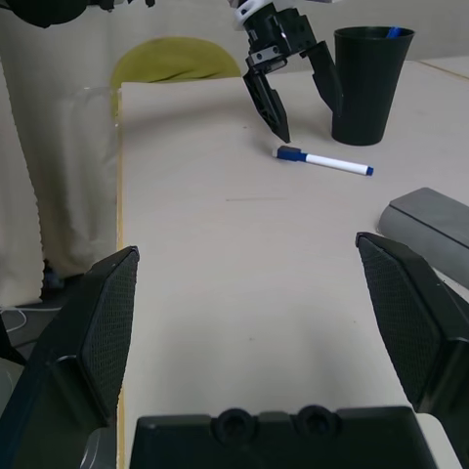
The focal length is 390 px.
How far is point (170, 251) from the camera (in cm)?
30.6
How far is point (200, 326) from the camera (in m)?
0.24
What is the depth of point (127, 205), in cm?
36.6
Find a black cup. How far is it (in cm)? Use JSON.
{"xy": [368, 58], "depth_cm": 40.2}
